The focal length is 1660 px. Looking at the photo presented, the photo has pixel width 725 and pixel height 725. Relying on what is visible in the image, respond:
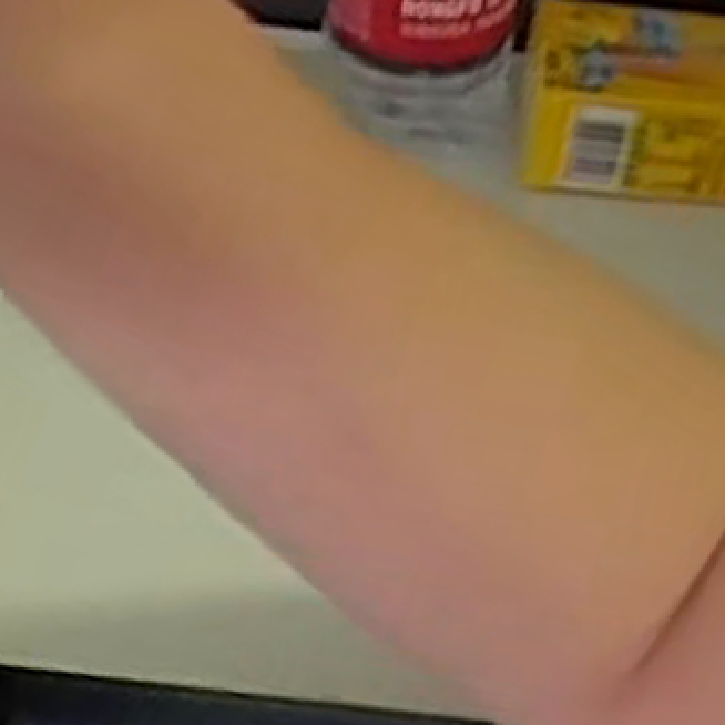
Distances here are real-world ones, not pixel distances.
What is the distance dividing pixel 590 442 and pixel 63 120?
0.444ft

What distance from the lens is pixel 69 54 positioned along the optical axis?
0.685 feet

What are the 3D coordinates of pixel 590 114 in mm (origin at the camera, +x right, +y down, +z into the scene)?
(73, -79, 540)

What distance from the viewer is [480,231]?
302 millimetres

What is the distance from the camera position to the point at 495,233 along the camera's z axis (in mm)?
304

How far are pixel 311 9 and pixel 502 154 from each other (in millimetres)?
99

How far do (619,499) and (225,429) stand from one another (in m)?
0.085

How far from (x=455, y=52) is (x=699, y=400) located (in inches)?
9.70

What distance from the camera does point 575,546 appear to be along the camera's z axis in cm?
30.8

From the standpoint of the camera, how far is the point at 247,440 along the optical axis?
0.273 metres

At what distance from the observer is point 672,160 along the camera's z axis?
547mm

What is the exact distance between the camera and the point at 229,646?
0.423m

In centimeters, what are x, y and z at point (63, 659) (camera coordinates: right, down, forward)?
(-7.6, 7.6, 41.7)

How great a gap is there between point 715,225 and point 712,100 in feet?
0.216

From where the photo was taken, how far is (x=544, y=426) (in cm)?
30.6

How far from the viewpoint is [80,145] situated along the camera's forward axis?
21.7cm

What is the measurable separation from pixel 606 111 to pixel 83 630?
241 millimetres

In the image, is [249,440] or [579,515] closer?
[249,440]

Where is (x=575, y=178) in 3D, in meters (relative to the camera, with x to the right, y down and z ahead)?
(0.071, -0.061, 0.557)
